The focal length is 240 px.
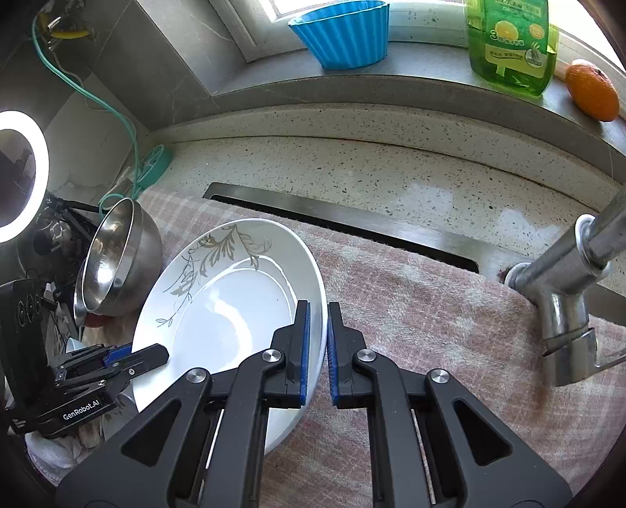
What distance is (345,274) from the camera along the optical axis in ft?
0.580

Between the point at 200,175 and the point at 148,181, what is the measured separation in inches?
7.11

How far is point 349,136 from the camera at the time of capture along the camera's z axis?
0.889 ft

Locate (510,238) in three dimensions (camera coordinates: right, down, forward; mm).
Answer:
(180, -8, 167)

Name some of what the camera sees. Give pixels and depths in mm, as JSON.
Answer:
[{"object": "cloth", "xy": [430, 313], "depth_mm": 144}, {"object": "speckled stone counter", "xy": [352, 164], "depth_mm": 260}]

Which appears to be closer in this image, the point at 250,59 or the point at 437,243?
the point at 437,243

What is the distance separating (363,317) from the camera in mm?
159

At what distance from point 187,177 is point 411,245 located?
15.01 inches

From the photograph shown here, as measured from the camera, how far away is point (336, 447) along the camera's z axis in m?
0.122

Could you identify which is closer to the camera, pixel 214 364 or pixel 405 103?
pixel 214 364

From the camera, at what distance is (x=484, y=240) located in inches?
6.97

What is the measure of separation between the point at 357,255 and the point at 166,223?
0.263m

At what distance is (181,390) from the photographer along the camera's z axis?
5.8 centimetres

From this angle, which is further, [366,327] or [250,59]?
[250,59]

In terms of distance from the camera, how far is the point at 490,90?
0.451ft

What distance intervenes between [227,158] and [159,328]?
0.281 metres

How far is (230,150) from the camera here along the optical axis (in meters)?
0.362

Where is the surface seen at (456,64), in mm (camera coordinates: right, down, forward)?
(148, -190, 163)
